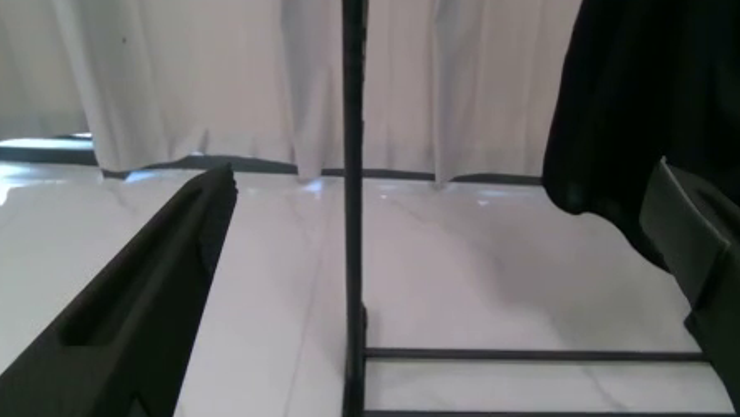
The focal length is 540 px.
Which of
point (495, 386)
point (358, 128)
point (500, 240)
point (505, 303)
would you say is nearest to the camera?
point (358, 128)

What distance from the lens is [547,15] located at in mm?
1405

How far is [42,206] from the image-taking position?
1.482 m

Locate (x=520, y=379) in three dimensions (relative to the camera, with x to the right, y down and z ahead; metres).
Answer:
(0.286, 0.323, 0.998)

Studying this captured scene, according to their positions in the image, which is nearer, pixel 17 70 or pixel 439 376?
pixel 439 376

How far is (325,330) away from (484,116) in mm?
825

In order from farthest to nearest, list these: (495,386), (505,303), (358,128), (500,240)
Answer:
(500,240) > (505,303) > (495,386) > (358,128)

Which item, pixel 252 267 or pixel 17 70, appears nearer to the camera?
pixel 252 267

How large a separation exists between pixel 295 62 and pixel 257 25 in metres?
0.137

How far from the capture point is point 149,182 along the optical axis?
5.270 ft

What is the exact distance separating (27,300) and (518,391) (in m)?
1.022

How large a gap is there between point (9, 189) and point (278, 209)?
771mm

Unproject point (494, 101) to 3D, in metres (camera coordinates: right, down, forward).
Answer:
(0.368, -0.313, 1.549)

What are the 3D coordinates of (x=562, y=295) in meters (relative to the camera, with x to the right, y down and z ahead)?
(0.444, 0.200, 1.211)

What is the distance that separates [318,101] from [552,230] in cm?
75.4

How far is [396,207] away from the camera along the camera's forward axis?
1525mm

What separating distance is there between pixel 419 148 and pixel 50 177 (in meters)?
1.094

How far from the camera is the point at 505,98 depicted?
60.67 inches

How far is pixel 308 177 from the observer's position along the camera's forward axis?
1.611 metres

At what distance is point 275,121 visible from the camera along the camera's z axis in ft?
5.257

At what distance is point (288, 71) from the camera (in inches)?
58.34

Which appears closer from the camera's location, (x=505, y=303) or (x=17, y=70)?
(x=505, y=303)

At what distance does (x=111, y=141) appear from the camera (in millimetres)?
1569
